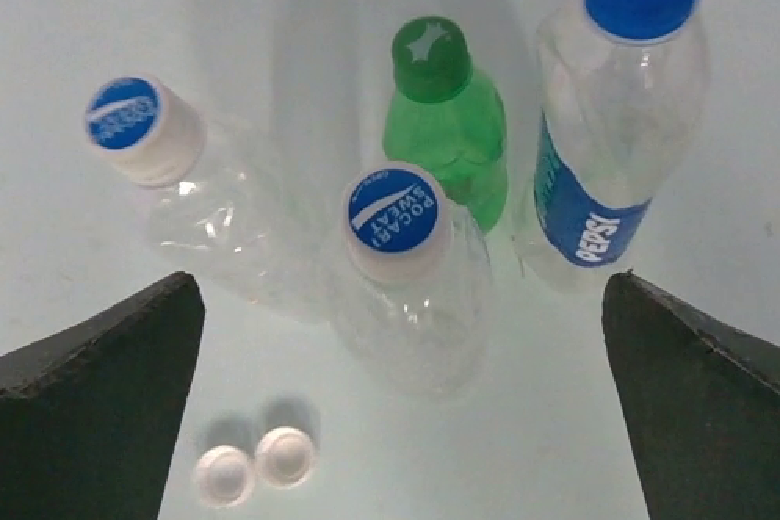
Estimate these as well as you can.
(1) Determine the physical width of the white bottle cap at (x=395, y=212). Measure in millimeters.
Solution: 30 mm
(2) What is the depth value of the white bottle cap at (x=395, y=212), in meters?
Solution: 0.195 m
